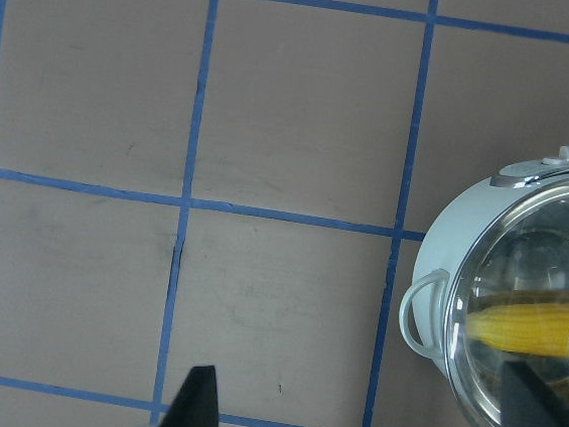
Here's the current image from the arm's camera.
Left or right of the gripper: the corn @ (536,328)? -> right
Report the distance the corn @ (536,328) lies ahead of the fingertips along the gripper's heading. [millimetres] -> around 261 millimetres
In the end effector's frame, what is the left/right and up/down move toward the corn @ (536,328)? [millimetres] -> 188 millimetres right, 83 millimetres down
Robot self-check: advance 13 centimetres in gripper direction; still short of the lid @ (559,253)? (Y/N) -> Y
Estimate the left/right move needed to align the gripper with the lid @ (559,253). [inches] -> 8.7 inches right
